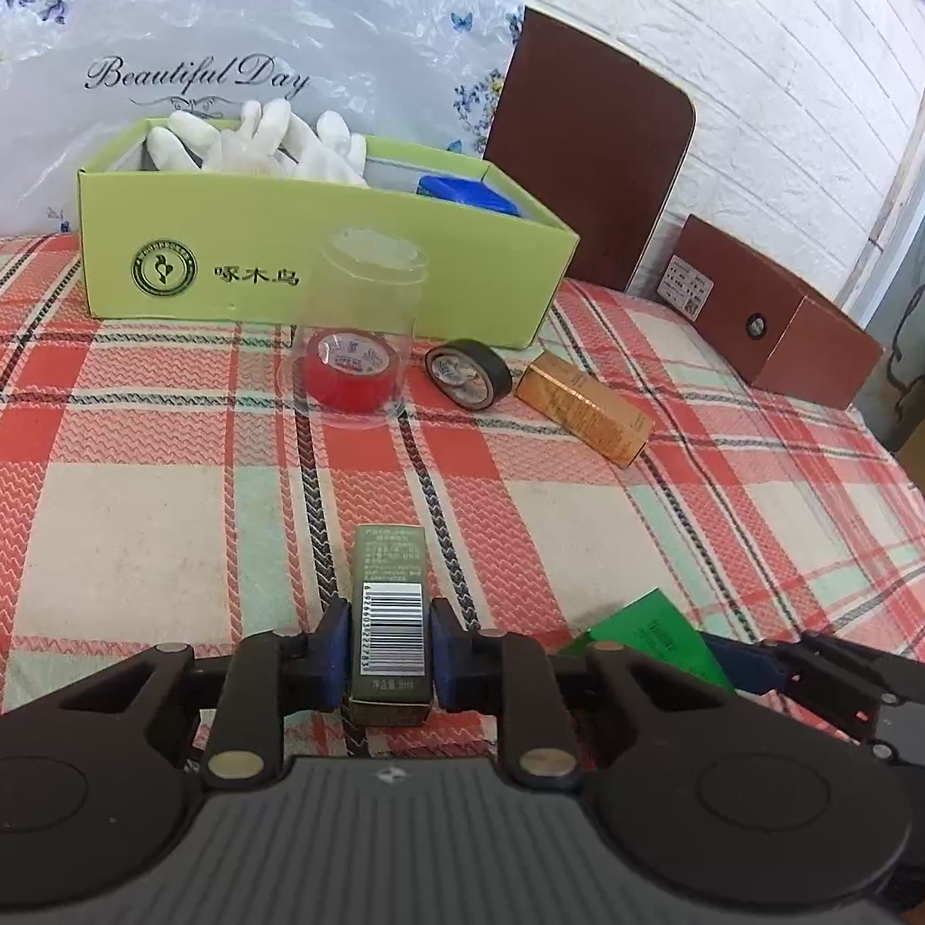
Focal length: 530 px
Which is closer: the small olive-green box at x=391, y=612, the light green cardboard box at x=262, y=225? small olive-green box
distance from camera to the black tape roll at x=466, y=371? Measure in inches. 10.6
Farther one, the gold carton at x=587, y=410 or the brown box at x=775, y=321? brown box
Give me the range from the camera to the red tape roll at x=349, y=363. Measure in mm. 237
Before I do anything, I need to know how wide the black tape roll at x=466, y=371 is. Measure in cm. 3.7
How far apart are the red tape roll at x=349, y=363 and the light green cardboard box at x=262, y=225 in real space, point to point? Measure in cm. 8.7
